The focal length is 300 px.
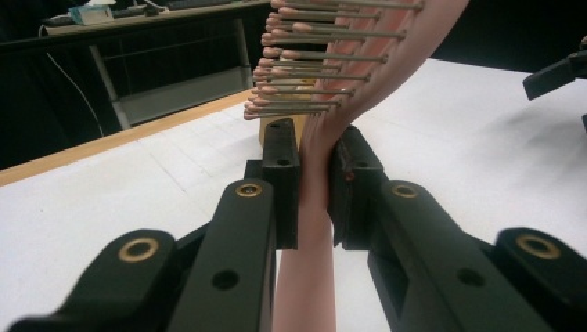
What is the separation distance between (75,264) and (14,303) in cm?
3.6

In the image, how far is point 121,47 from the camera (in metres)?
1.446

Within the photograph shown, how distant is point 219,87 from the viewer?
176.1cm

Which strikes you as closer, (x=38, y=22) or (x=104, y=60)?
(x=38, y=22)

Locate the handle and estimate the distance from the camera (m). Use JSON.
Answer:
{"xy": [309, 228], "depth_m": 0.100}

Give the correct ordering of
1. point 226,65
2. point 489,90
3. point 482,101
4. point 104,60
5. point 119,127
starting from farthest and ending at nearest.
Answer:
1. point 226,65
2. point 119,127
3. point 104,60
4. point 489,90
5. point 482,101

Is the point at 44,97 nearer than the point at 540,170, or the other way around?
the point at 540,170

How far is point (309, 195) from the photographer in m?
0.103

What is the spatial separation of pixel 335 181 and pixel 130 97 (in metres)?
1.676

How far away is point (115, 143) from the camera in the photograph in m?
0.429

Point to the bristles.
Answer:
[312,68]

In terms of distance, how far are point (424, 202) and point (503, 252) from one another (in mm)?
19

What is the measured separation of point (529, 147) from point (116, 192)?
0.410 m

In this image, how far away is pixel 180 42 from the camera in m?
1.602

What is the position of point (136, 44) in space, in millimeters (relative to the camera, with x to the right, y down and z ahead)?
(-786, -607, 1486)

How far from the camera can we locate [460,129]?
34.0 centimetres

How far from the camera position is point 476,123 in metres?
0.350

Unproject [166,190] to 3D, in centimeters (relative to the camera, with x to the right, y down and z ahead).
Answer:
(-12.2, 2.3, 28.8)

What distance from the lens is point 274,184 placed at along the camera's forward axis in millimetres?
88
